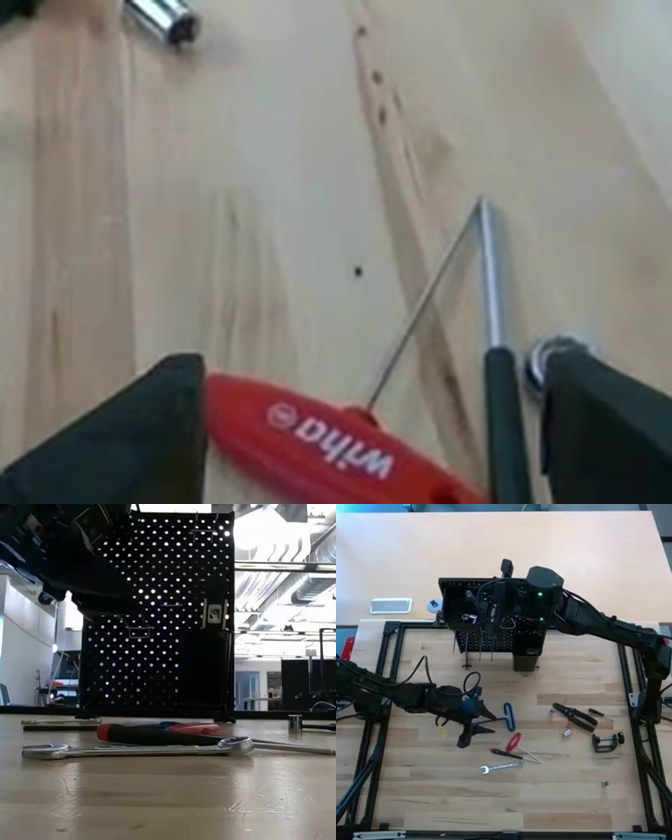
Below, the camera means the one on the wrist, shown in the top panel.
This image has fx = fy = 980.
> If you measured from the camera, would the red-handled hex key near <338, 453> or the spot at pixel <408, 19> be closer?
The red-handled hex key near <338, 453>.
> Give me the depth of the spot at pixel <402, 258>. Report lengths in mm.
Approximately 298 mm.
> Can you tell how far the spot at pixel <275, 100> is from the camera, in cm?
Approximately 33.8 cm.
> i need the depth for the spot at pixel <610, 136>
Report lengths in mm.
Approximately 347 mm.
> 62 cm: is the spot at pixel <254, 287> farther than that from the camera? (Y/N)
N.
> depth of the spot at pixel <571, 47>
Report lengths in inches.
Approximately 15.0 in.
